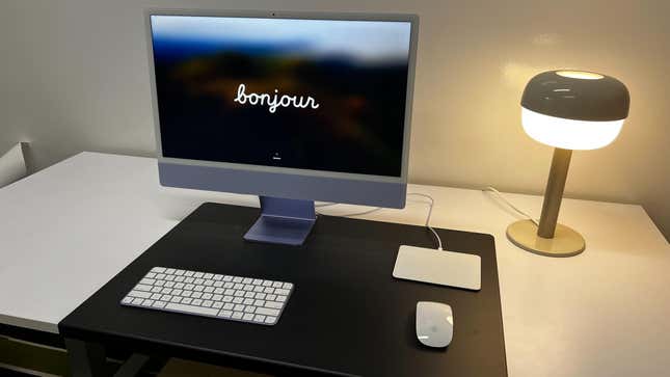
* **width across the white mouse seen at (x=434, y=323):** 0.06 metres
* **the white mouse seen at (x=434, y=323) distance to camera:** 1.20 metres
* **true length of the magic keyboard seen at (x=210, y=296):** 0.27 metres
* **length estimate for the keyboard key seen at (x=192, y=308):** 0.09 metres
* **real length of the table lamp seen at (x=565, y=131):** 0.35 metres
